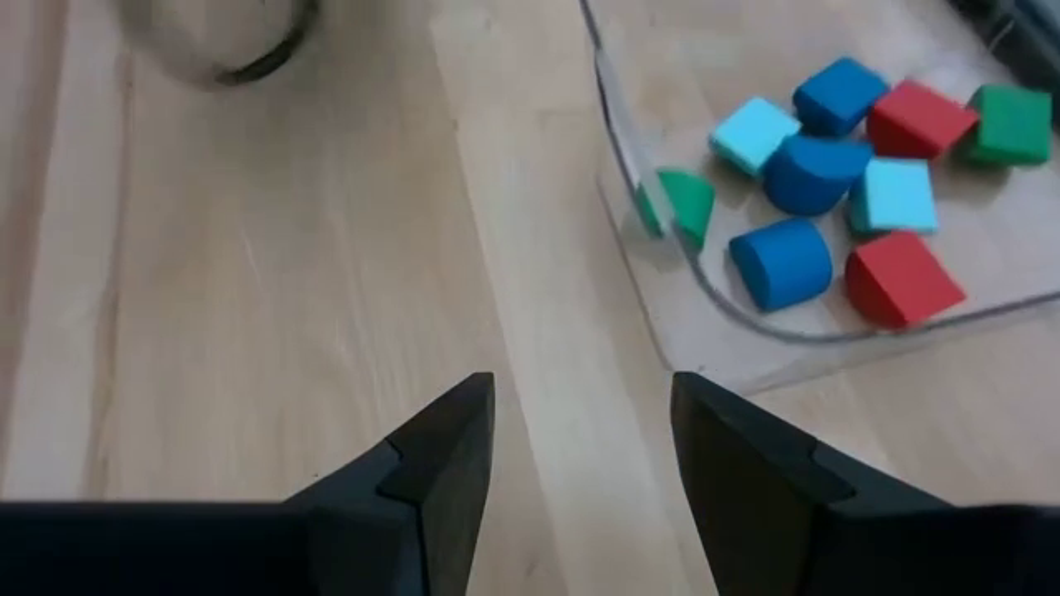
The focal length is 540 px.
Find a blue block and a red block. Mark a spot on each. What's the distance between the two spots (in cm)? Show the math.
Blue block: pixel (779, 254), depth: about 23.3 cm
Red block: pixel (903, 288), depth: about 22.1 cm
Difference across the image: about 4.9 cm
Depth difference = 23.3 - 22.1 = 1.2 cm
Distance = sqrt(difference across the image^2 + depth difference^2) = sqrt(4.9^2 + 1.2^2) = 5.0 cm
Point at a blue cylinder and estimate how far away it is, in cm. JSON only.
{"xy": [815, 168], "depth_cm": 23.8}
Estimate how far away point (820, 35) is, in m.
0.310
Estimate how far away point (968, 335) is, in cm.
23.6
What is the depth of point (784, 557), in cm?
6.7
